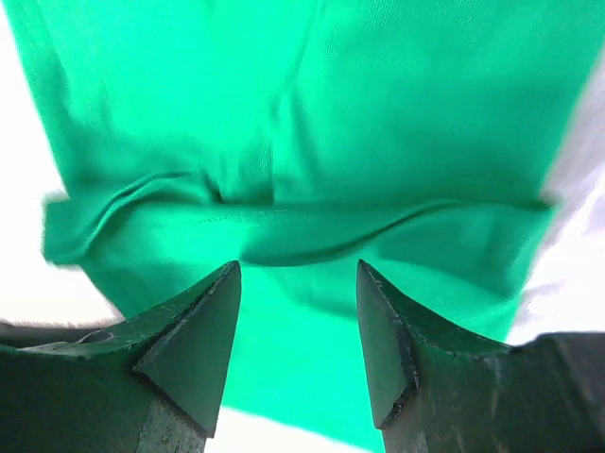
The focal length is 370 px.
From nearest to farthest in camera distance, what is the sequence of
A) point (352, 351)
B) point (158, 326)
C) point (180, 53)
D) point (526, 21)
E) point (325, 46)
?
point (158, 326) → point (526, 21) → point (325, 46) → point (180, 53) → point (352, 351)

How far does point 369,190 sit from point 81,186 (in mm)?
165

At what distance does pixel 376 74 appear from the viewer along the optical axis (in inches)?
5.11

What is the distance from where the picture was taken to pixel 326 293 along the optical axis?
0.19 m

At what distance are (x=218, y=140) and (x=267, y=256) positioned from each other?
0.06 metres

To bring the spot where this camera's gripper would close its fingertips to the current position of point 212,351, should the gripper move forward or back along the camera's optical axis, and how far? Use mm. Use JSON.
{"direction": "back", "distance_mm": 42}

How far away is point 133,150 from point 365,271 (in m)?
0.13

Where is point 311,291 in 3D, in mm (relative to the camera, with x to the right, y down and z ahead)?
(1, 34, 193)

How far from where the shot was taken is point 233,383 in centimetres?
26.3

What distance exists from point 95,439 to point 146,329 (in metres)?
0.03

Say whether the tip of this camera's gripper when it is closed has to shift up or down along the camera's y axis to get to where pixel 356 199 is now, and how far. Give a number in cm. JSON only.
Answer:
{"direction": "up", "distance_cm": 2.9}

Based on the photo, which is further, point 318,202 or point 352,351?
point 352,351

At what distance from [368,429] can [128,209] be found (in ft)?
0.67

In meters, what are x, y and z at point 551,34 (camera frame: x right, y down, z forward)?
(0.071, -0.056, 0.107)

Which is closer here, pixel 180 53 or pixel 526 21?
pixel 526 21

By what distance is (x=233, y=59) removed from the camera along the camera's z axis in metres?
0.14

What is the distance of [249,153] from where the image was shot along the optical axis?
0.539ft

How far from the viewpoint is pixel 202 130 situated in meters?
0.17

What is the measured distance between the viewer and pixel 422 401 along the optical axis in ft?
0.20

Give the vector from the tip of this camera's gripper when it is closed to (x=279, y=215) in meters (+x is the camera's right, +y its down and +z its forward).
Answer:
(-0.009, -0.023, 0.024)

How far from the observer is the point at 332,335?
206 mm

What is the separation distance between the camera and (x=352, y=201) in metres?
0.16

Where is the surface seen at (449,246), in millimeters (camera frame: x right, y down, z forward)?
(59, 9, 156)

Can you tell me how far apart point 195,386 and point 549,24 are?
139 mm

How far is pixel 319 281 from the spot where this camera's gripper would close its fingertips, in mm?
41

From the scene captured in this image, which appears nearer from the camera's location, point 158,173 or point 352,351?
point 158,173

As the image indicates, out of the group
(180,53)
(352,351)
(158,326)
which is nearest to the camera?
(158,326)
